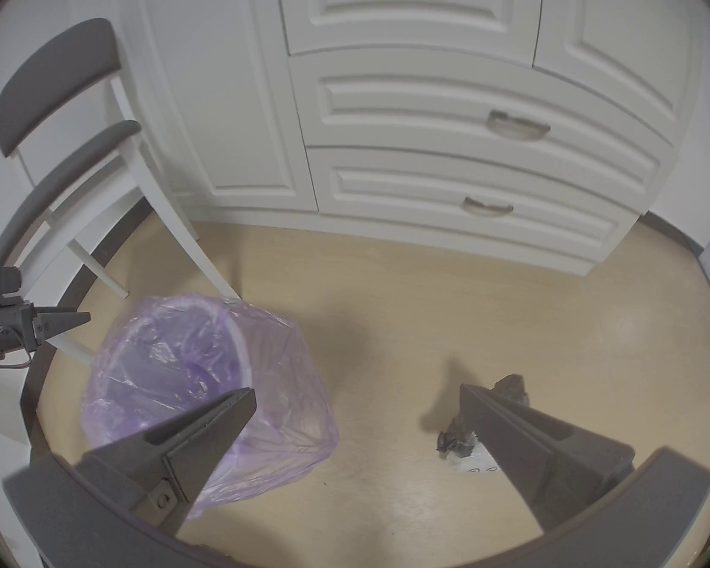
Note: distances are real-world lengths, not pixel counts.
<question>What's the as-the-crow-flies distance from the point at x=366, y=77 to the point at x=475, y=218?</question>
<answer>36.3 centimetres</answer>
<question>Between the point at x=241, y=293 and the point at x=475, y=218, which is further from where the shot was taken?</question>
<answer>the point at x=241, y=293</answer>
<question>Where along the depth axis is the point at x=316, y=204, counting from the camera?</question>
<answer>54.5 centimetres</answer>
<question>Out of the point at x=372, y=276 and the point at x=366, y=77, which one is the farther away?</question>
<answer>the point at x=372, y=276</answer>
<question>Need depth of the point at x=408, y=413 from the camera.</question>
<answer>35.3 centimetres</answer>
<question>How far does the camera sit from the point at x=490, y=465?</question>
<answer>24.7 centimetres</answer>
